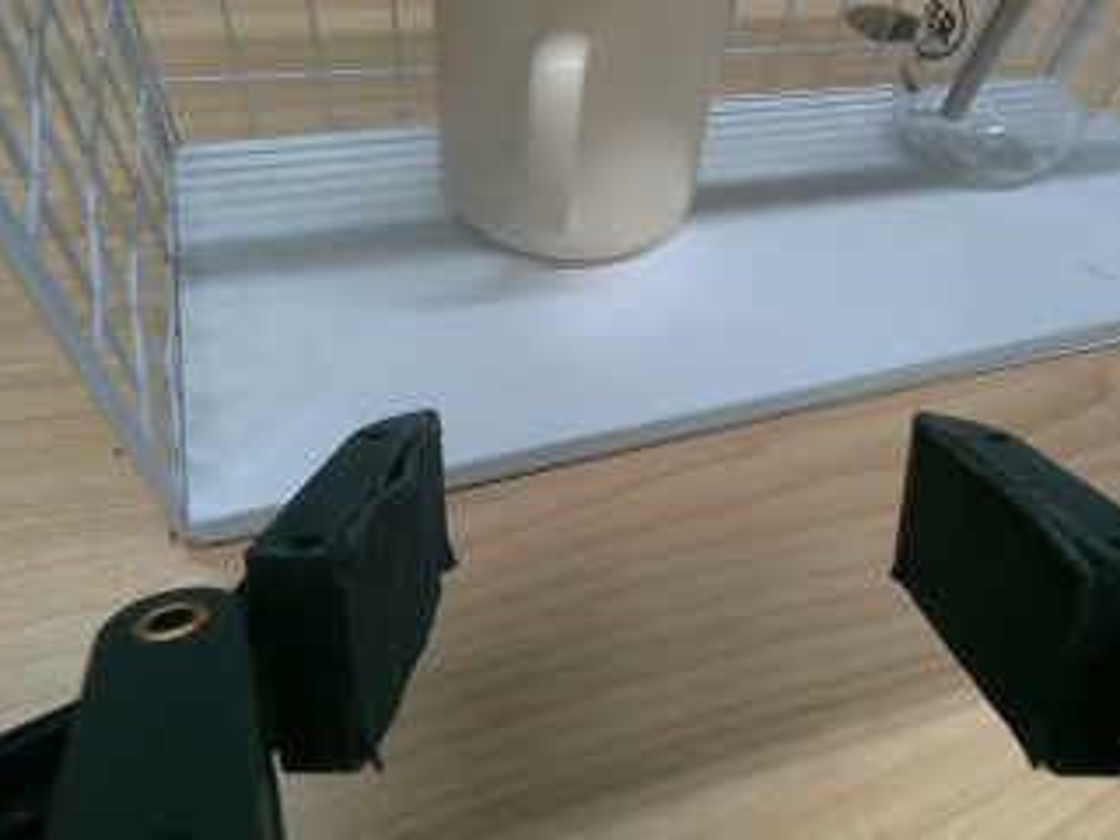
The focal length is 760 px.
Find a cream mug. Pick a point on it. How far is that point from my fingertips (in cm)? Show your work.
Where the fingertips would meet: at (663, 470), depth ≈ 11.4 cm
Cream mug: at (575, 78), depth ≈ 16.5 cm
Forward = object depth - fingertip depth = 16.5 - 11.4 = 5.1 cm
Right of the fingertips ≈ -1.5 cm
Down from the fingertips ≈ -8.2 cm
Straight-line distance = sqrt(forward^2 + right^2 + down^2) = sqrt(5.1^2 + (-1.5)^2 + (-8.2)^2) = 9.8 cm
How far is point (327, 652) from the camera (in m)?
0.070
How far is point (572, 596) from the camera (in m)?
0.187
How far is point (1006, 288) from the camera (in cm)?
25.6
